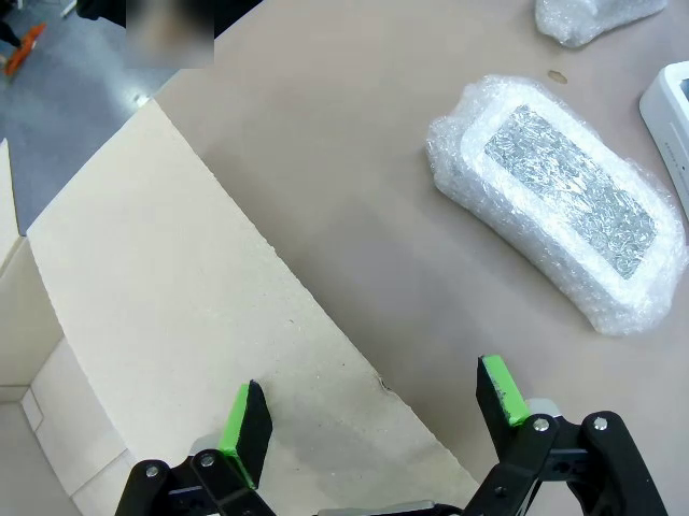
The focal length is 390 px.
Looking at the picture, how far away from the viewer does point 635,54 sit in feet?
0.75

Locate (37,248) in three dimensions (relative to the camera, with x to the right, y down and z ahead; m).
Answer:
(-0.179, -0.015, 0.170)

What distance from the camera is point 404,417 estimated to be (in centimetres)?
13.7

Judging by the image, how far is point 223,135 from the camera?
249 millimetres

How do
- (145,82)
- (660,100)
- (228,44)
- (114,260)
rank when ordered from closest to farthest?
(114,260), (660,100), (228,44), (145,82)

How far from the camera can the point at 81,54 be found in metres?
1.31

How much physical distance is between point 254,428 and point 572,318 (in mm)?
184

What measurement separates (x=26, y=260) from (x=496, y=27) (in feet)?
1.32

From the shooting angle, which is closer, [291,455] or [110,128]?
[291,455]

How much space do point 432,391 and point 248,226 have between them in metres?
0.15

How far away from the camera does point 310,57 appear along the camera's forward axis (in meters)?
0.25

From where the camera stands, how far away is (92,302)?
0.16 m

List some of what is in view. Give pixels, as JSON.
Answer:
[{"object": "bare clock", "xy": [674, 113]}]

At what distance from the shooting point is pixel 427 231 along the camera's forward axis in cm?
23.1

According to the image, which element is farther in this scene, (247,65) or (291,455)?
(247,65)

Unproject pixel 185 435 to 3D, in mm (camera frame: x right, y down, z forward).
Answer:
(-70, 69, 146)

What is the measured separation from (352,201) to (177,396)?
0.15 m

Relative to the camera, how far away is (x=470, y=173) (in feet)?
0.65
